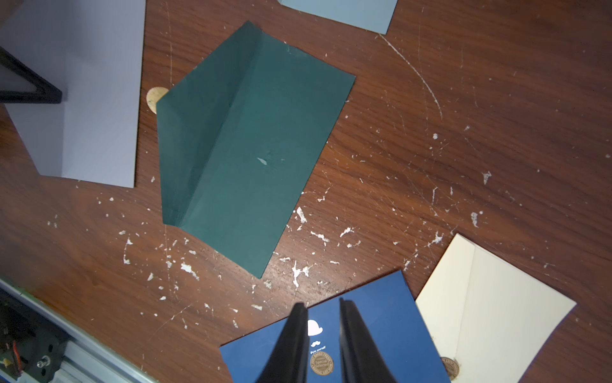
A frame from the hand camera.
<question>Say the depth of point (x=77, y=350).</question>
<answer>roughly 26.8 cm</answer>
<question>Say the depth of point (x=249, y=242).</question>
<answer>roughly 23.9 cm</answer>
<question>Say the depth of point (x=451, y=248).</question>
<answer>roughly 21.1 cm</answer>
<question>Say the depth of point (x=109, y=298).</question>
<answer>roughly 26.3 cm</answer>
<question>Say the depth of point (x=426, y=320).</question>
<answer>roughly 21.1 cm</answer>
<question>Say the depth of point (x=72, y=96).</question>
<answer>roughly 28.3 cm</answer>
